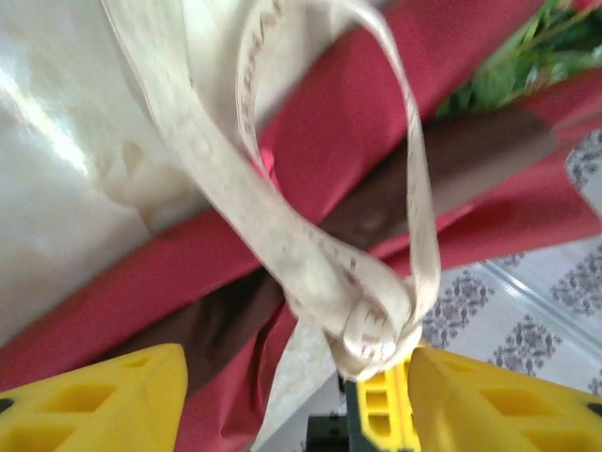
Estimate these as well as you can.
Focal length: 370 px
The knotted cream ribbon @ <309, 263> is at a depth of 14.3 centimeters.
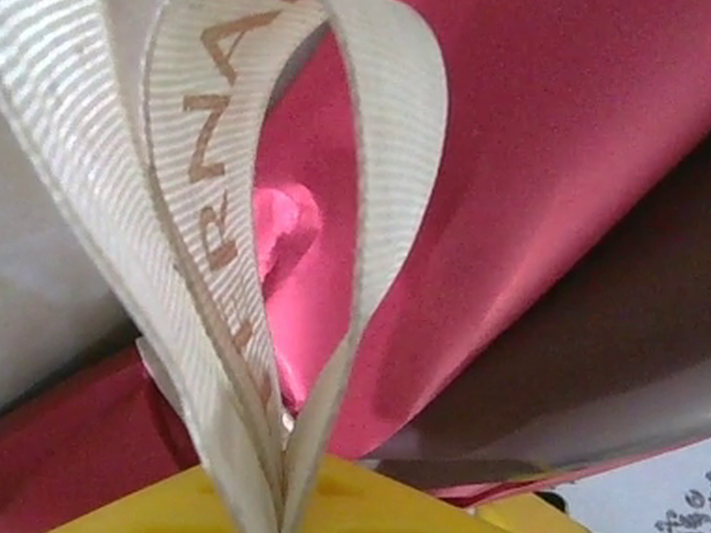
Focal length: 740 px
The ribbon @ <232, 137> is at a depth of 8.2 centimeters.
